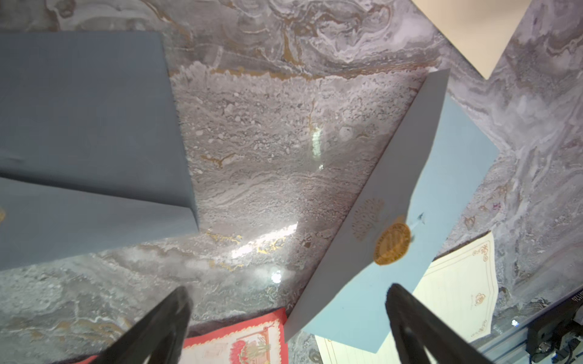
Of the gold seal @ (393,241) and the light blue envelope @ (436,161), the one nearer the lens is the gold seal.
Tip to tip, the gold seal @ (393,241) measures about 2.4 cm.
